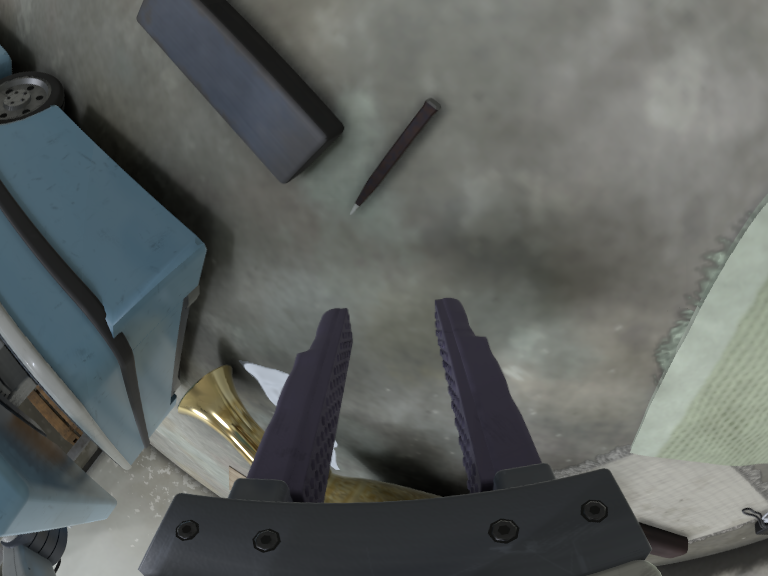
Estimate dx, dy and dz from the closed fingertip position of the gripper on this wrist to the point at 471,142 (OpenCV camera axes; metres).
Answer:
(0.048, -0.101, 0.046)

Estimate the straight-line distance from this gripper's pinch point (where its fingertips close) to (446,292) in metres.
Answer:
0.132

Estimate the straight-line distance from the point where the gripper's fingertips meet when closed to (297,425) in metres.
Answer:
0.082

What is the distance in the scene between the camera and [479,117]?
0.661 feet

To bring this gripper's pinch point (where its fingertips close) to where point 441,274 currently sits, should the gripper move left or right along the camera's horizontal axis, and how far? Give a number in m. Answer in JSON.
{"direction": "right", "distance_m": 0.039}

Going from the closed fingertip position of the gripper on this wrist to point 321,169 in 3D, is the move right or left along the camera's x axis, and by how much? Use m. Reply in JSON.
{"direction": "left", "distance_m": 0.049}

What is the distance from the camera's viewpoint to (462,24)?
171 mm

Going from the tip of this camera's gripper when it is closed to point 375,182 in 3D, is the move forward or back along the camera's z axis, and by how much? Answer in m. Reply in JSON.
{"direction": "forward", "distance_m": 0.079}

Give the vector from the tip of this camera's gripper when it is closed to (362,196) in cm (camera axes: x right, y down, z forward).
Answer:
(-1.9, -7.7, 9.1)

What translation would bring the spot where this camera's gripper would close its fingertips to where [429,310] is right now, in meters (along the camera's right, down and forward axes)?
(0.033, 0.004, 0.143)

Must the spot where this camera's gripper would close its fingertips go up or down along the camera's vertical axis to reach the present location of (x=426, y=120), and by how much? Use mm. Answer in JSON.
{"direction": "up", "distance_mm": 111}

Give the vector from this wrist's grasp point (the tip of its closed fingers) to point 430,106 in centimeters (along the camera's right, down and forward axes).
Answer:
(2.2, -11.7, 3.2)

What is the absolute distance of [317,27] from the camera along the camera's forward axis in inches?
7.81

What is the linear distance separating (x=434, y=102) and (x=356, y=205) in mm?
94

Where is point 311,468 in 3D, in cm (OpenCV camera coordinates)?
(-1.7, 4.2, 8.2)

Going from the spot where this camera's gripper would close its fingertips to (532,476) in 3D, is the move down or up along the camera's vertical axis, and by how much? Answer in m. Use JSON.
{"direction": "down", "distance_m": 0.023}

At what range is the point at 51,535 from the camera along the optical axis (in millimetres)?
346

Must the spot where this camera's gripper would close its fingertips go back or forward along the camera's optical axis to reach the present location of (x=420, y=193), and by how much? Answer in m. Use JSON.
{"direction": "forward", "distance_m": 0.081}
